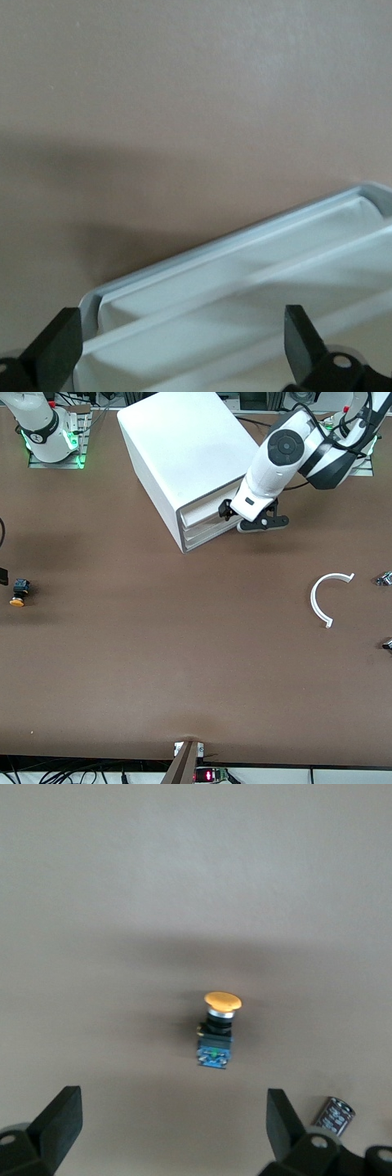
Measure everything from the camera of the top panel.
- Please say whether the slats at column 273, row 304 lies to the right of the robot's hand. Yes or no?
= Yes.
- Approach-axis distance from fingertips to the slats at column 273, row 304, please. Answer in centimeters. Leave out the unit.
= 6.6
